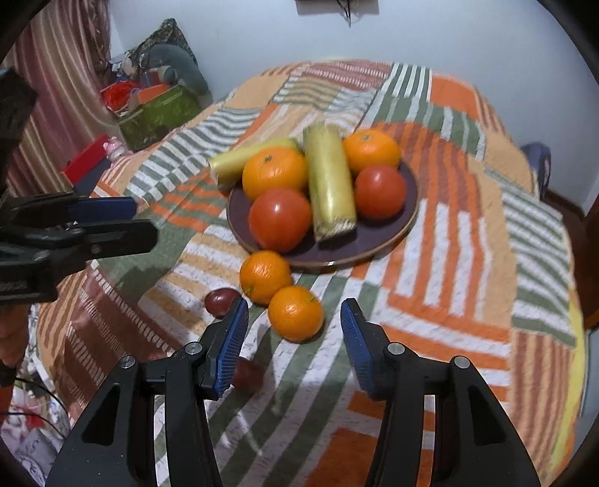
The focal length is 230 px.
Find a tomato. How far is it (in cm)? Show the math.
Location: (279, 214)
Edges: (248, 220), (311, 220)
Apparent size = 311 - 248 = 63 px
Actual size ≈ 4.7 cm
Depth = focal length * actual size / apparent size = 230 * 4.7 / 63 = 17.2 cm
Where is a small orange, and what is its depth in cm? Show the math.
Location: (296, 315)
Edges: (275, 293), (315, 333)
Apparent size = sqrt((315 - 275)^2 + (333 - 293)^2) = 57 px
Actual size ≈ 3.4 cm
Depth = focal length * actual size / apparent size = 230 * 3.4 / 57 = 13.7 cm
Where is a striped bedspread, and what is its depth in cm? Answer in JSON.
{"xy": [479, 283], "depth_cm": 13.7}
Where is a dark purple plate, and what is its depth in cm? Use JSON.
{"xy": [371, 237], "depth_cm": 17.5}
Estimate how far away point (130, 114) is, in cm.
101.0
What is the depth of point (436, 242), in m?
0.164
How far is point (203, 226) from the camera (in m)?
0.230
